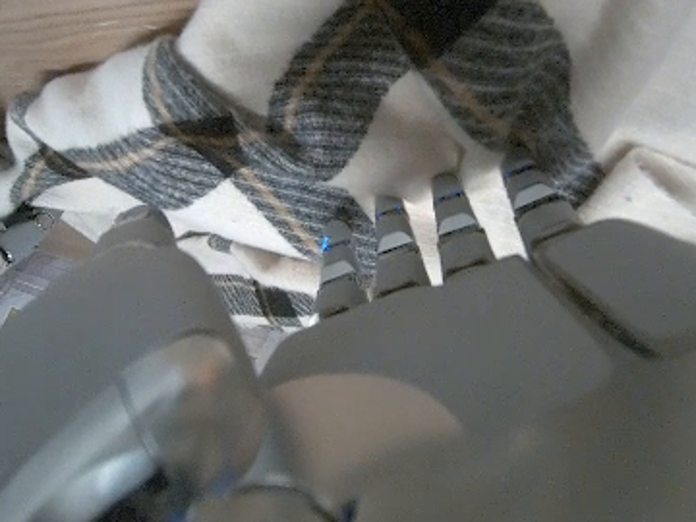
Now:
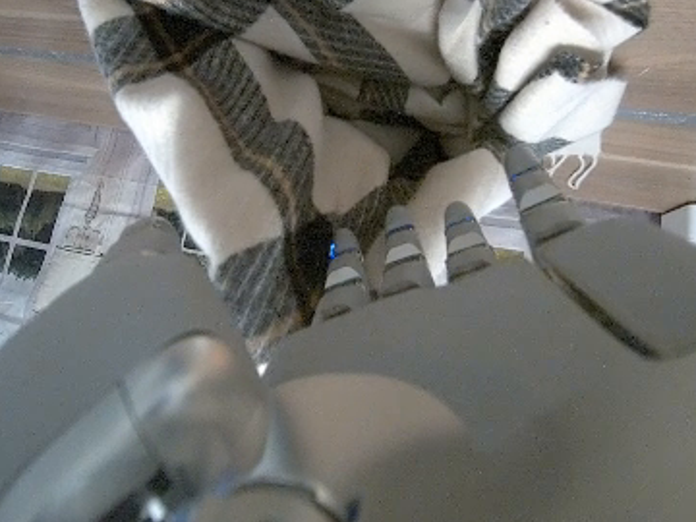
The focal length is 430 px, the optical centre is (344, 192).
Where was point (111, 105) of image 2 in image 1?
hidden
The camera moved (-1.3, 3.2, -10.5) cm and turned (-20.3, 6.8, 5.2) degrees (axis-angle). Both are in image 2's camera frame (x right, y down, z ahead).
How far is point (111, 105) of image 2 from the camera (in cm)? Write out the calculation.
Same point in image 1: hidden, so can't triangulate
Depth by eye ≈ 66.9 cm
